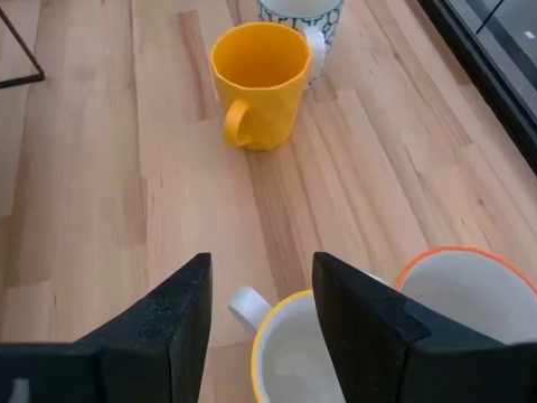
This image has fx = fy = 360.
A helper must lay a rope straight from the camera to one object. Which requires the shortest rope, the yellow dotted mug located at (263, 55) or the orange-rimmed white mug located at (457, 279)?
the orange-rimmed white mug

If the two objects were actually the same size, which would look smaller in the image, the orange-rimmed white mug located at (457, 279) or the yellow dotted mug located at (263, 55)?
the yellow dotted mug

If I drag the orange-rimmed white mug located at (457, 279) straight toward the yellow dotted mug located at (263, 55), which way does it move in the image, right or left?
left

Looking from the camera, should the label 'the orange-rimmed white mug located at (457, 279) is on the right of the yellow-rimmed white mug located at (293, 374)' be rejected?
no

